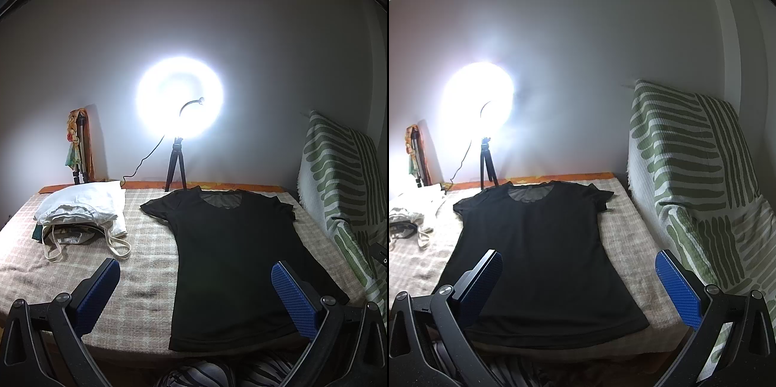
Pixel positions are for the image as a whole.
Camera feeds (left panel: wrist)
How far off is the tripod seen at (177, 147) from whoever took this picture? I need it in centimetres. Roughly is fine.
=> 63
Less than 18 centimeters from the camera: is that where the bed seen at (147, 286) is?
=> No.
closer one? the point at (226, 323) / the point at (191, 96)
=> point at (226, 323)
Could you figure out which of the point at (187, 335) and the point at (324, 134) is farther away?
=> point at (324, 134)
